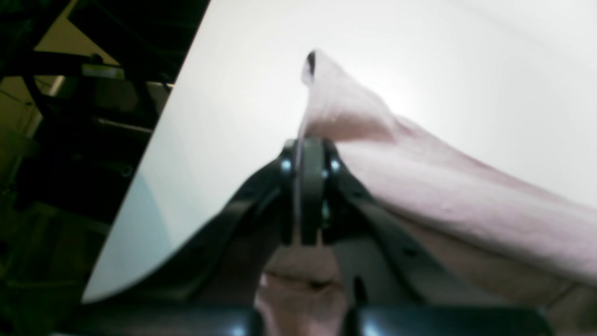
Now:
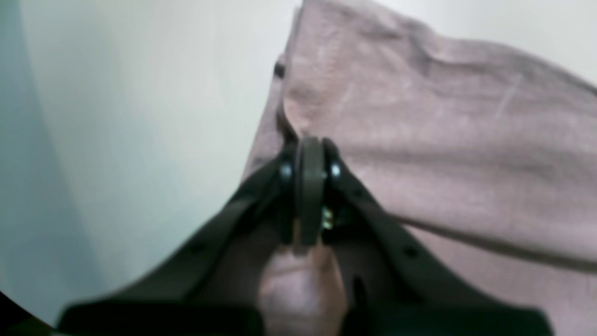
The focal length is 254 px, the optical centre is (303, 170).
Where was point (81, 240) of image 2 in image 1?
out of view
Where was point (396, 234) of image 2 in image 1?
on the gripper
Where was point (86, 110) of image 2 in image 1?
hidden
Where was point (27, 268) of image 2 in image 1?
out of view
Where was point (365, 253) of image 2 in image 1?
on the gripper
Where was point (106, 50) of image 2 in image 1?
hidden
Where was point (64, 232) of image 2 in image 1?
out of view
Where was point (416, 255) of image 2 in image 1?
on the gripper
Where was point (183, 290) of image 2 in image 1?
on the gripper
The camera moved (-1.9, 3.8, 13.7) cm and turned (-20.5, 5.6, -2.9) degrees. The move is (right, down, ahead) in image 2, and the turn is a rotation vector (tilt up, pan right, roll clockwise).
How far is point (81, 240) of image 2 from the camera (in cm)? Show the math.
Match in image 1: out of view, so can't triangulate
Depth: about 12.5 cm
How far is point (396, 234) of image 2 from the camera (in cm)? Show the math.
Match in image 1: it moves with the camera, so can't triangulate
Depth: about 7.0 cm
